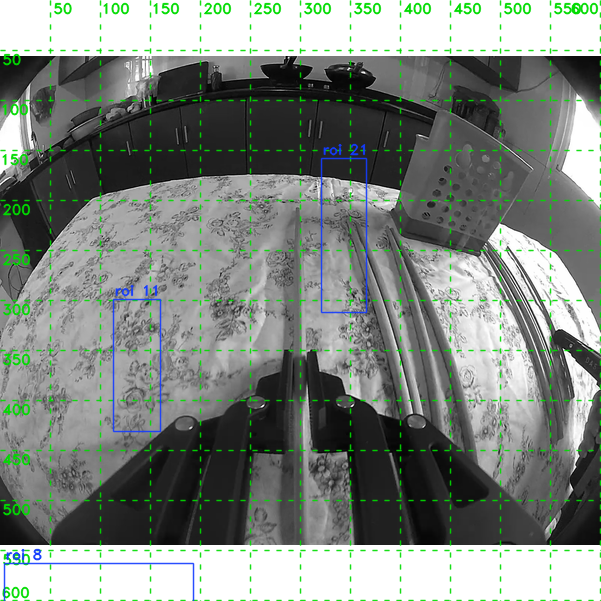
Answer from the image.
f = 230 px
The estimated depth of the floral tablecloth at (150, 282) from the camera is 15.8 centimeters.
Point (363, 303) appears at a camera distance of 16.3 centimeters.
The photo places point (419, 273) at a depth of 18.4 centimeters.
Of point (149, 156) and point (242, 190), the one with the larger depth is point (149, 156).
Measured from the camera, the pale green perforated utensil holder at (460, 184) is 16.3 centimeters away.
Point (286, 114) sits 93.2 centimeters from the camera.
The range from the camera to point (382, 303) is 15.8 centimeters.
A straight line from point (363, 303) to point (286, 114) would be 126.0 centimeters long.
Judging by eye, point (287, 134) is 102.4 centimeters from the camera.
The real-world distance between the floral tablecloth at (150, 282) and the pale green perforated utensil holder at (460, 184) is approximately 29.4 centimeters.
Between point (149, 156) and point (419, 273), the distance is 158.9 centimeters.
